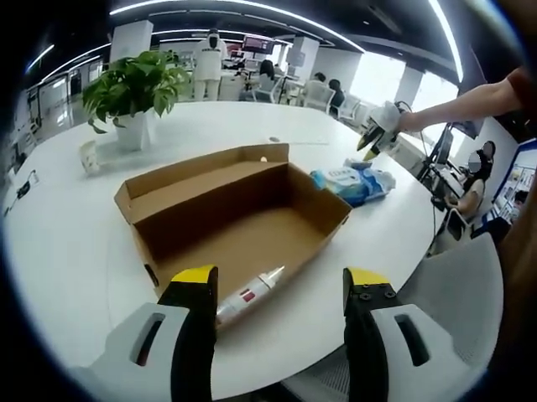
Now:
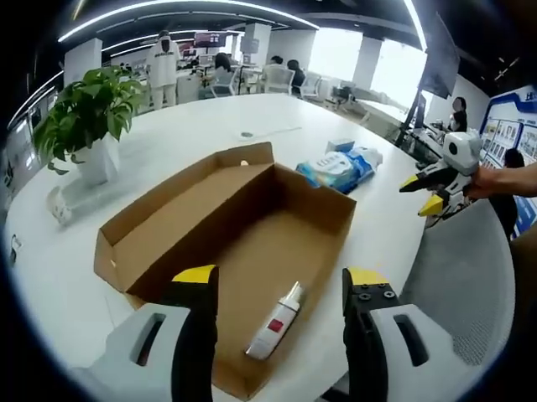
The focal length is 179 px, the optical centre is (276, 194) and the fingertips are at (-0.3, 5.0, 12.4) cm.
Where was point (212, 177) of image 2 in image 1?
[233, 166]
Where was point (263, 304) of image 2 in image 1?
[242, 275]
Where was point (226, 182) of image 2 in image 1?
[243, 169]
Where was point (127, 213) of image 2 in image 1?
[150, 175]
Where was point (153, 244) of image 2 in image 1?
[166, 200]
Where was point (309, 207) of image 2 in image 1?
[310, 207]
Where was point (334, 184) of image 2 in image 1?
[340, 194]
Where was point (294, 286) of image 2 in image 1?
[279, 269]
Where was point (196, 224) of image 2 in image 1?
[208, 192]
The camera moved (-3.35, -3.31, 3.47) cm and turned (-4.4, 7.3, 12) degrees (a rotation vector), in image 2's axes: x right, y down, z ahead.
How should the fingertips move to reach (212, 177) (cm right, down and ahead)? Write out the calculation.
In image 1: (233, 166)
Lens distortion: small
With the camera's turn undone = (233, 166) rotated by (4.4, -7.3, -12) degrees = (201, 163)
Shift in y = 163 - 177 = -14 px
Pixels from centre = 163 - 194 = -31 px
Depth = (focal length × move down - pixels from centre × move ahead) / shift = (179 × (-3.31) - (-31) × 3.47) / (-14) = (-592.49 - (-107.57)) / (-14) = -484.92 / (-14) = 34.6 cm
Right of the camera ≈ -13.0 cm
Down from the camera ≈ -3.5 cm
Offset = (right, down, depth) - fingertips = (-13.0, -3.5, 34.6) - (-0.3, 5.0, 12.4) = (-12.7, -8.5, 22.2) cm
Between the fingers? no
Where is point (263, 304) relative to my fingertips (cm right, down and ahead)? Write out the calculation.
In image 1: (242, 275)
Lens distortion: too large to triangulate
Depth by eye ≈ 20.6 cm
Right of the camera ≈ -1.8 cm
Down from the camera ≈ 14.9 cm
Offset = (right, down, depth) - fingertips = (-1.8, 14.9, 20.6) - (-0.3, 5.0, 12.4) = (-1.5, 9.9, 8.2) cm
Between the fingers? no
